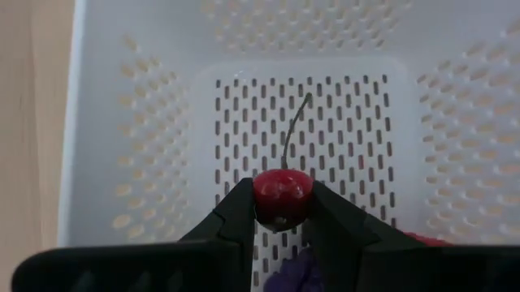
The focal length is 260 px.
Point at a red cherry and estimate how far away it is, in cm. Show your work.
Position in the image: (283, 195)
Edges: (283, 169), (283, 230)
Span in the image = 230 - 169 = 61 px
Actual span ≈ 2.2 cm
Depth = focal length × actual span / span in the image = 260 × 2.2 / 61 = 9.4 cm
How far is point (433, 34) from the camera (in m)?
0.125
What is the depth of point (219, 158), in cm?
15.7
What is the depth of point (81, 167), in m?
0.075
